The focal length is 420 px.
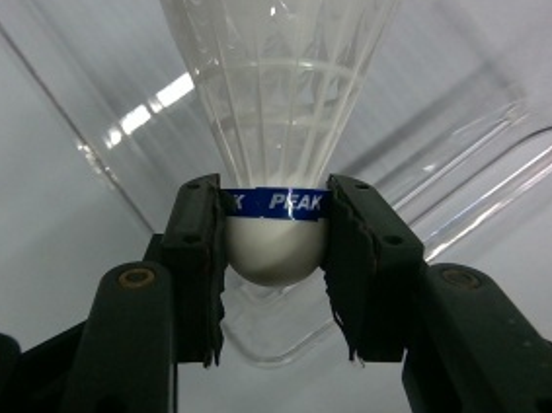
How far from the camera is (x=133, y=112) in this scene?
0.183 metres

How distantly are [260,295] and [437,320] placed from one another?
0.403 feet

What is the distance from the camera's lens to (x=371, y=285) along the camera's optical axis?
7.9 centimetres

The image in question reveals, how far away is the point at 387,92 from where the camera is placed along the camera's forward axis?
0.191 m

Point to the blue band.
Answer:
(276, 201)

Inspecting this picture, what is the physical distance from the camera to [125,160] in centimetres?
18.2

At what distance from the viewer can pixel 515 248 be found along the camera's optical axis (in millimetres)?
193

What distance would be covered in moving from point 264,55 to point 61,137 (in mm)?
135

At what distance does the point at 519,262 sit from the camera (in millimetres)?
193

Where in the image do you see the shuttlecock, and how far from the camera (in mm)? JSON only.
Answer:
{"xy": [276, 139], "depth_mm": 89}

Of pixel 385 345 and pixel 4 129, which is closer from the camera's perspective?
pixel 385 345

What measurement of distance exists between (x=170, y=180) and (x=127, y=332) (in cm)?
13.1

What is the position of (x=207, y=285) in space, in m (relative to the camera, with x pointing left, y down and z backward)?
(0.013, 0.015, -0.078)

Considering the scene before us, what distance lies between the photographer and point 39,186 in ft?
0.589

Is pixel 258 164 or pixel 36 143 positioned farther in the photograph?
pixel 36 143

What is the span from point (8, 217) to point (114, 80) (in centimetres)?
7.7

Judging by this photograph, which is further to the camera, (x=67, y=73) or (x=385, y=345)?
(x=67, y=73)

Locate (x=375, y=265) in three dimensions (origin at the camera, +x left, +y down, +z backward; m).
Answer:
(-0.018, 0.011, -0.078)

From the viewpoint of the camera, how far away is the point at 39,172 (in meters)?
0.180
